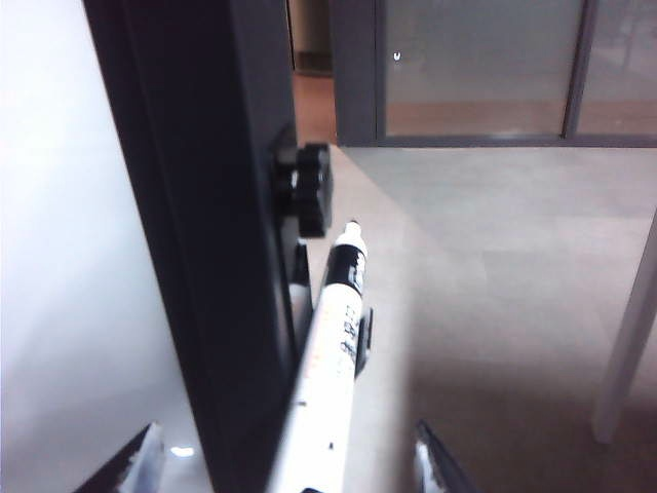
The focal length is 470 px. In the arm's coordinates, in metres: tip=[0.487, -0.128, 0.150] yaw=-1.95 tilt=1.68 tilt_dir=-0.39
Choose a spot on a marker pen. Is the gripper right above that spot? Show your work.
Marker pen: at (309, 464)
Spot straight below the gripper: (294, 460)
Offset right in the picture ≈ 0.003 m
Offset up in the picture ≈ -0.001 m
Picture right, in the arm's axes = (cos(yaw), sin(yaw)) = (cos(-1.95), sin(-1.95)) = (-0.370, -0.929)
Picture up, in the arm's axes = (-sin(yaw), cos(yaw)) = (0.929, -0.370)
Move = offset right × picture right + offset up × picture up = 0.003 × (-0.370, -0.929) + (-0.001) × (0.929, -0.370) = (-0.002, -0.002) m
Goal = tip + move = (0.487, -0.128) + (-0.002, -0.002) = (0.485, -0.130) m
Length of the move = √((-0.002)² + (-0.002)²) = 0.003 m
Lined up (within 0.02 m)? 0.003 < 0.02, so yes
